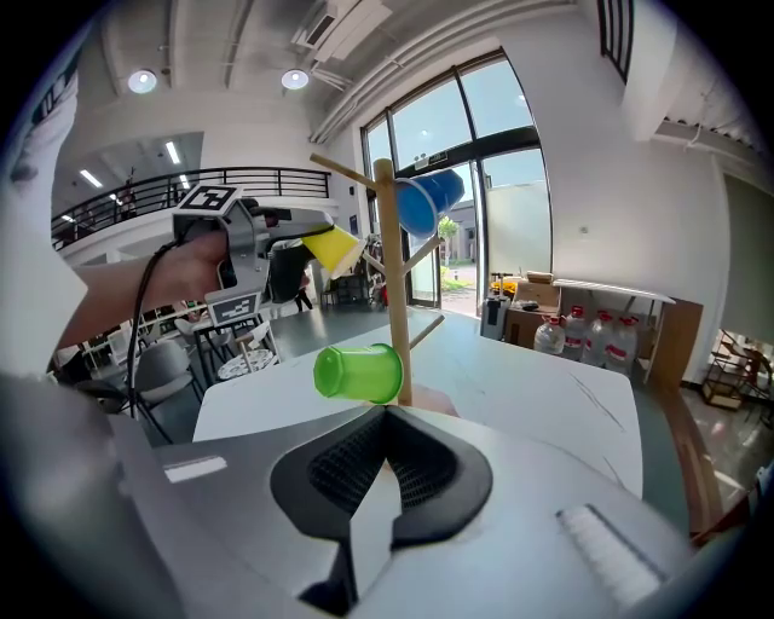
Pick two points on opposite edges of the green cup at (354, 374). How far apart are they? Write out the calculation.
Real size ≈ 9.5 cm
Opposite edges: (313, 374), (402, 374)
Size in pixels = 402 - 313 = 89 px
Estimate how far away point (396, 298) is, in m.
0.200
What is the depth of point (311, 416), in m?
0.285
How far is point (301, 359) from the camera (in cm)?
48.4
